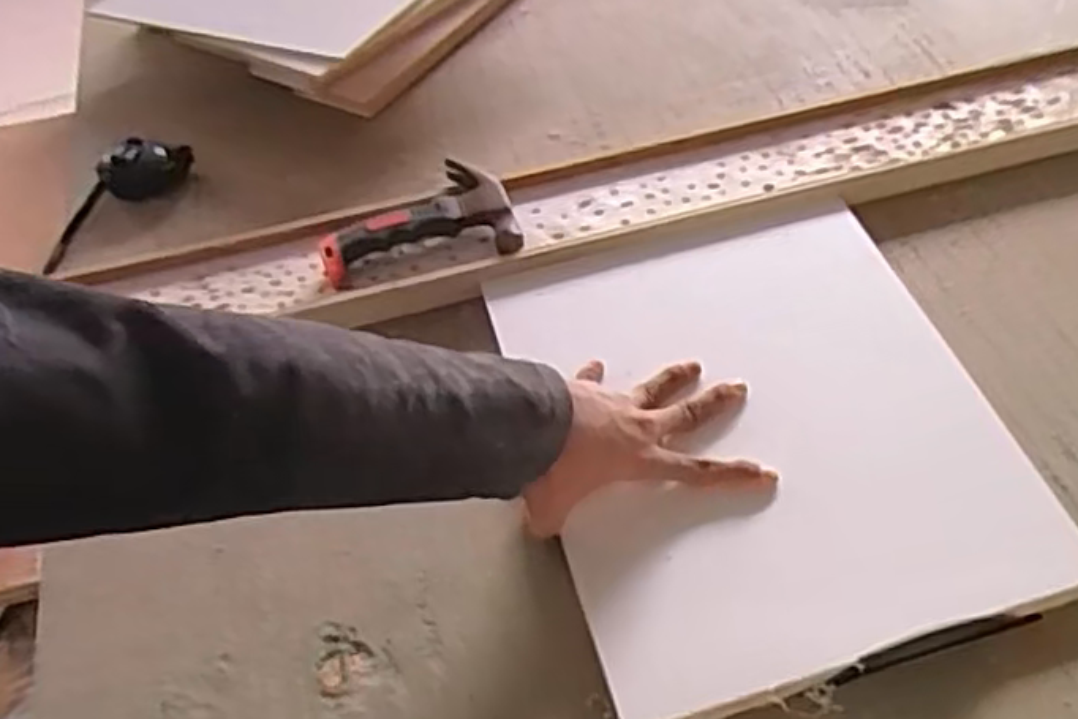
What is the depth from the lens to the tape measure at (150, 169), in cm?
94.3
